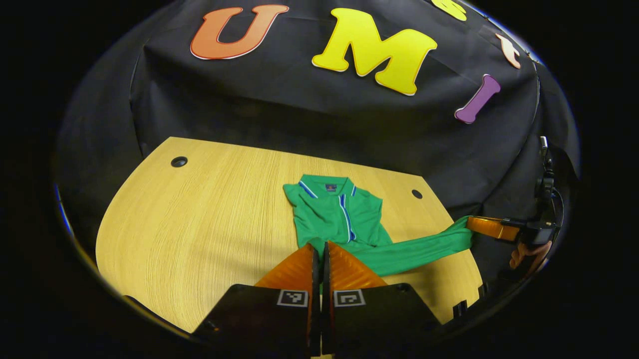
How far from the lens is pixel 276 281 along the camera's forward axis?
69mm

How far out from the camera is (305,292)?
0.057m

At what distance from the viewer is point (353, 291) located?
0.056 meters

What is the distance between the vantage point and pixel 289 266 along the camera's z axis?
0.087 m

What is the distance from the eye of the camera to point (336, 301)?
50 mm

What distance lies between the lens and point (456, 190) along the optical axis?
2.003 feet

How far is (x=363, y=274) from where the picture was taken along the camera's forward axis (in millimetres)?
74

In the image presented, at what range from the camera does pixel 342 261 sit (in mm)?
95
